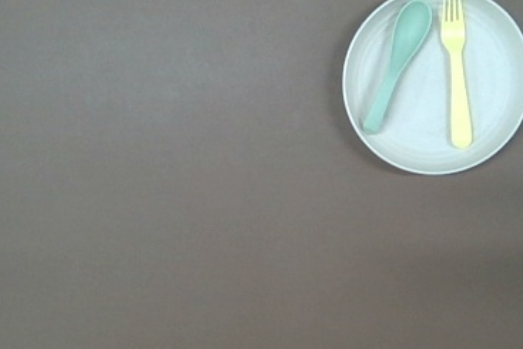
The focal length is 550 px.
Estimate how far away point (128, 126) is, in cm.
64.3
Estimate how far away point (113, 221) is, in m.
0.660
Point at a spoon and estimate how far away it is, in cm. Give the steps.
Position in the image: (394, 63)
Opposite edges: (365, 121), (423, 2)
Size in the image = sqrt((423 - 365)^2 + (121 - 2)^2) = 132 px
Actual size: about 14.1 cm
Depth = focal length * actual size / size in the image = 550 * 14.1 / 132 = 58.8 cm
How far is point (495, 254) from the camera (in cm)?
62.7
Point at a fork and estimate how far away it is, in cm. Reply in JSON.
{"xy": [458, 76], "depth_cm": 59.8}
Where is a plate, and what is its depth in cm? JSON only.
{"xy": [496, 83], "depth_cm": 60.0}
